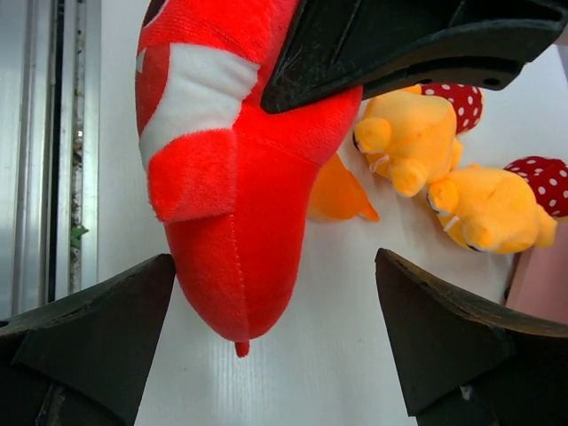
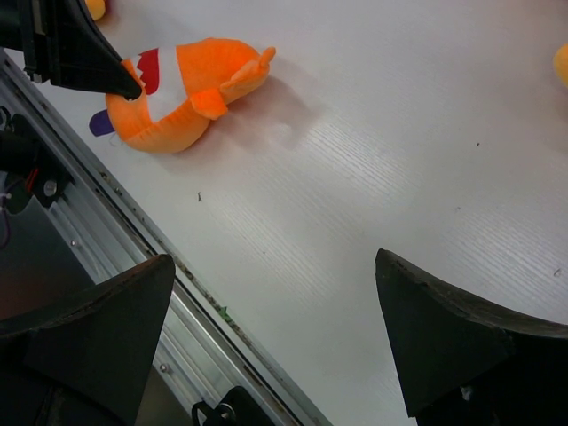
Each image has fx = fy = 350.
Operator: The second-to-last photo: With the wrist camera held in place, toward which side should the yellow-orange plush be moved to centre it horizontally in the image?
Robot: left
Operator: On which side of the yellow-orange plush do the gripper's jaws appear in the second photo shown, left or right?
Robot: right
